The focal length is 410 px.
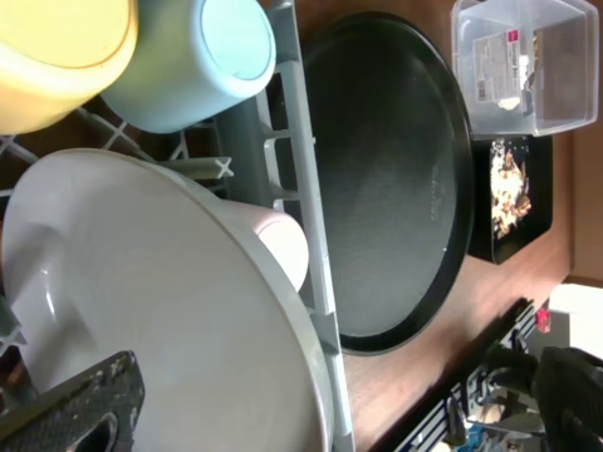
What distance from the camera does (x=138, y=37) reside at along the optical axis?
8.06 inches

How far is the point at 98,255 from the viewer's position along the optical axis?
0.596 feet

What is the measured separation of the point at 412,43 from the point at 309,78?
0.161m

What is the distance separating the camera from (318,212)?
0.842ft

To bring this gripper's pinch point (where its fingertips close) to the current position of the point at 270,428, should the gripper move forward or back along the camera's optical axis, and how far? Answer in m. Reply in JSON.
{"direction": "forward", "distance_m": 0.048}

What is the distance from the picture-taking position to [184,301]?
15.2 cm

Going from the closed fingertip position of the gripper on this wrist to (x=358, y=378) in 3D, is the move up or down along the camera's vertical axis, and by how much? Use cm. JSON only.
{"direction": "down", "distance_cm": 13.7}

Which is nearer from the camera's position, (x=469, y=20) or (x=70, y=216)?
(x=70, y=216)

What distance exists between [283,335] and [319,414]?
0.091 feet

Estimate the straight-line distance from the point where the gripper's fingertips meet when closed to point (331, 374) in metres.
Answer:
0.197

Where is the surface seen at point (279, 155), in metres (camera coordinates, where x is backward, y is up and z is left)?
(-0.274, 0.047, 0.014)

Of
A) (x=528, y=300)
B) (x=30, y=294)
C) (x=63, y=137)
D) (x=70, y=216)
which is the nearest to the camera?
(x=70, y=216)

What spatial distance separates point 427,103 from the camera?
1.628 ft

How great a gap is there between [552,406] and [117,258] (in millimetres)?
158

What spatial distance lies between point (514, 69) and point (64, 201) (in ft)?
1.641

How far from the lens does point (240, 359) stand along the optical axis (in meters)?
0.142

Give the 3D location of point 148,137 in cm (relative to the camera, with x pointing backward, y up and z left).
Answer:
(-27.5, 5.7, 9.8)

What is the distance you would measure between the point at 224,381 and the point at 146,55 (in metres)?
0.156

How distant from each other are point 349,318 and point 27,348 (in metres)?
0.282

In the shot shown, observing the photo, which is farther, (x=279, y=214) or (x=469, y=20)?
(x=469, y=20)

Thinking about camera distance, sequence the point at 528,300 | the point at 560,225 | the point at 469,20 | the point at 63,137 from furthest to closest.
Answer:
the point at 560,225, the point at 528,300, the point at 469,20, the point at 63,137

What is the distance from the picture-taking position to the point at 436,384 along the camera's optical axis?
0.565 meters

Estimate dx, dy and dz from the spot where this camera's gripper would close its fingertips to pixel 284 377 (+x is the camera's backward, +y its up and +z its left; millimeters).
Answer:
(-36, -15, 14)

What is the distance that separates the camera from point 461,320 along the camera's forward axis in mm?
601

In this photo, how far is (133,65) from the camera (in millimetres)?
212

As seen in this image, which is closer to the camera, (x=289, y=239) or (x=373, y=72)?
(x=289, y=239)

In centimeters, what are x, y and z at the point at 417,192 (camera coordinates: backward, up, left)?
(-49.6, 4.1, -14.5)
